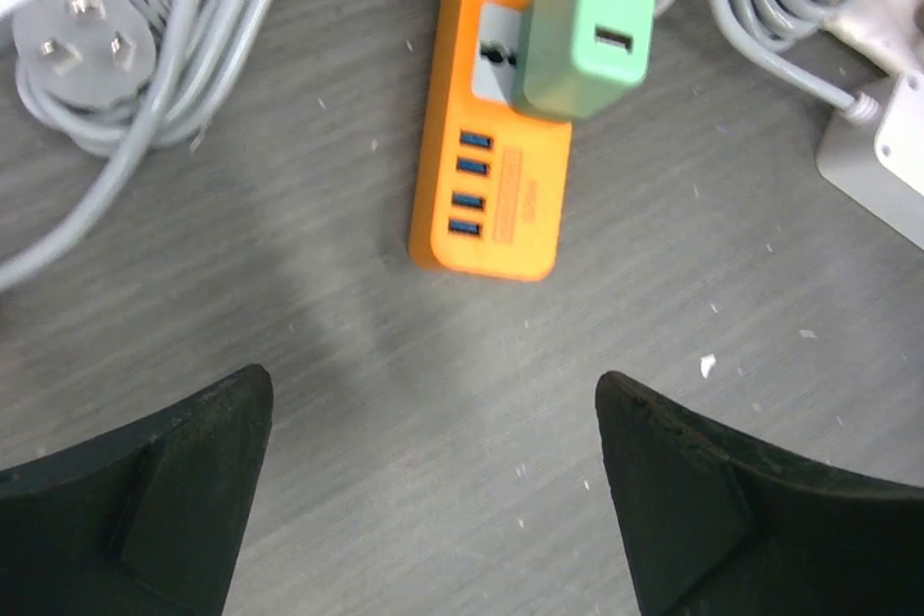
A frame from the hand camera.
**Question:** If your eyes travel down the frame, which of the orange socket strip @ column 496, row 153 or the teal plug @ column 583, row 57 is the final one they meet?
A) the teal plug
B) the orange socket strip
**Answer:** B

**Question:** If the gripper pulled the teal plug @ column 583, row 57 sideways toward itself, which way would the teal plug @ column 583, row 57 slide, left or right, from the camera's view?
A) left
B) right
**Answer:** A

